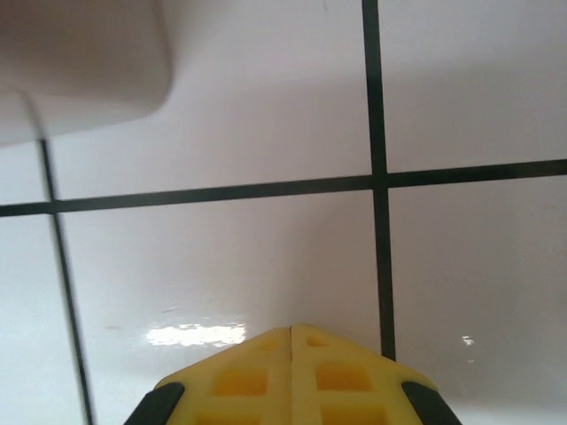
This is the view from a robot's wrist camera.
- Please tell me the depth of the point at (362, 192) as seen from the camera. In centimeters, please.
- 9.4 centimeters
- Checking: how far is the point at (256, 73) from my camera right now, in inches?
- 3.7 inches
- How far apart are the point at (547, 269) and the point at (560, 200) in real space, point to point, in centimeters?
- 1.8 centimeters
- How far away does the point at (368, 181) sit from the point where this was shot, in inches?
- 3.7 inches
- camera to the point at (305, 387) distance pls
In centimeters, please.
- 6.2 centimeters
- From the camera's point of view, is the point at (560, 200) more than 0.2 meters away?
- No
